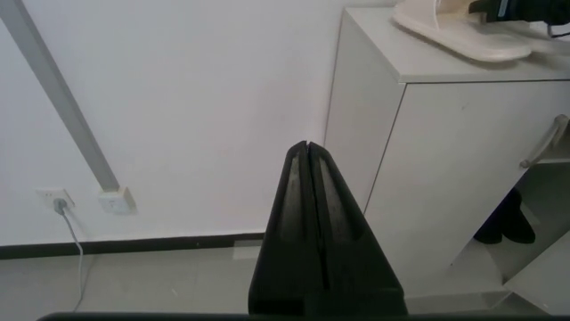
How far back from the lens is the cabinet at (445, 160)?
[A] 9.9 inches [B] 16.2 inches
B
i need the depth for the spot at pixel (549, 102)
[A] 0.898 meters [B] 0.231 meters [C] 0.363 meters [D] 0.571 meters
C
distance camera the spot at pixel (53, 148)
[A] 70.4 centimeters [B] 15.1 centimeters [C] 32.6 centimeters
A
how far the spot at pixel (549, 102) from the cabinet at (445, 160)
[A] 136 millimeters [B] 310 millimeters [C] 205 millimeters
A
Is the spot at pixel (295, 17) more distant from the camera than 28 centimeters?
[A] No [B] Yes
B
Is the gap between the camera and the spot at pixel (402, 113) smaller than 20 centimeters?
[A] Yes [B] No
B
